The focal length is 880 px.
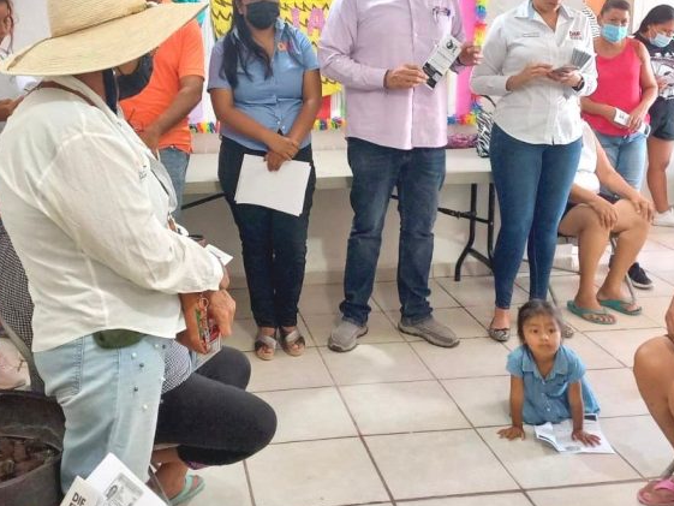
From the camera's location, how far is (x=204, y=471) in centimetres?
274

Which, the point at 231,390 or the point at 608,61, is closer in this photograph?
the point at 231,390

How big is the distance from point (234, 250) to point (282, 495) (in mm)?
2164

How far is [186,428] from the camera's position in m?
2.02

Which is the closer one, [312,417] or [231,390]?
[231,390]

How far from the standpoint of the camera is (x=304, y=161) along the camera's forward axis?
11.7 ft

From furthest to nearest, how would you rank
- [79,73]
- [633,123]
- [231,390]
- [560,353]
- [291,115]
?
[633,123], [291,115], [560,353], [231,390], [79,73]

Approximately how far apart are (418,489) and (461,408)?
62cm

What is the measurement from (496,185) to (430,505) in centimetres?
170

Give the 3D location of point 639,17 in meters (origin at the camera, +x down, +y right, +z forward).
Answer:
(-1.71, 2.20, 6.43)

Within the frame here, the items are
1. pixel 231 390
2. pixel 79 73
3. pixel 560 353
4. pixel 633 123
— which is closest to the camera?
pixel 79 73

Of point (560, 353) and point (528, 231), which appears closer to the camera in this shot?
point (560, 353)

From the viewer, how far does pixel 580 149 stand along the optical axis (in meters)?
3.80

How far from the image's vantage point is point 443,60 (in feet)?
11.5

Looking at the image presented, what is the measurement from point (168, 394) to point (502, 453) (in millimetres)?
1320

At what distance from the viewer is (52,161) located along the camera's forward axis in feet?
5.29

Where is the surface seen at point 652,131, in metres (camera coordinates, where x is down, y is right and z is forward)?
(-0.85, 2.20, 6.18)

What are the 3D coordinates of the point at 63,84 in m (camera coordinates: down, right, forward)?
(-0.32, -0.52, 1.67)

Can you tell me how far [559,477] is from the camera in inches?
107

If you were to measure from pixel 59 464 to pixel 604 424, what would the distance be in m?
2.02

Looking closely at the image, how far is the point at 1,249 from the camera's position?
76.8 inches

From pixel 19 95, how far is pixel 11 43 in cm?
97

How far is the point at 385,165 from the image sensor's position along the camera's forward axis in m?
3.65
